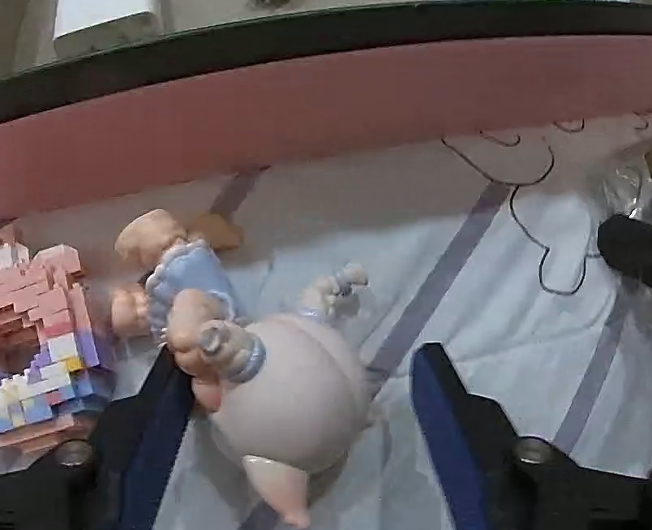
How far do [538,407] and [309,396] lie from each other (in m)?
0.073

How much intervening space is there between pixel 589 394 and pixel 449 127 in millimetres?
97

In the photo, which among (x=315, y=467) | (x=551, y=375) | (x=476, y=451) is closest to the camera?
(x=476, y=451)

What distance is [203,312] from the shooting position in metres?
0.106

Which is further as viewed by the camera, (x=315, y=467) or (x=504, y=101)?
(x=504, y=101)

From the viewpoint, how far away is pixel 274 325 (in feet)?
0.370

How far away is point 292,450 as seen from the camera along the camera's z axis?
10.3 centimetres

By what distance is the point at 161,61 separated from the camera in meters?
0.106

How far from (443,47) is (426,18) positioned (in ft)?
0.037

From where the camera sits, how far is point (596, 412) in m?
0.133

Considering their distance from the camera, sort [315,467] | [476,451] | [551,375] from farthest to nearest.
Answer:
[551,375] > [315,467] > [476,451]

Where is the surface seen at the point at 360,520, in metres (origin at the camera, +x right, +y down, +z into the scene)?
(0.010, 0.068, 0.121)

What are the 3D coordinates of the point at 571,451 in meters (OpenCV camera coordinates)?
(0.073, 0.056, 0.128)

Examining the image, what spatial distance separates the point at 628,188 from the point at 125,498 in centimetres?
18.2

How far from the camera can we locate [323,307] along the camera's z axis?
13.7 cm

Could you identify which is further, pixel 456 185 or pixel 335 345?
pixel 456 185

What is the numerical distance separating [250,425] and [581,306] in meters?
0.108

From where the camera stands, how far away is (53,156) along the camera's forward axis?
0.402ft

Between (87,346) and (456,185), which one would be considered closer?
(87,346)

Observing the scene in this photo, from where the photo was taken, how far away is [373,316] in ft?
0.463

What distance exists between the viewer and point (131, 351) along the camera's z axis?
13.2 cm

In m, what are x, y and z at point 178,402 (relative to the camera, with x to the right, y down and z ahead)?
(-0.032, 0.031, 0.105)
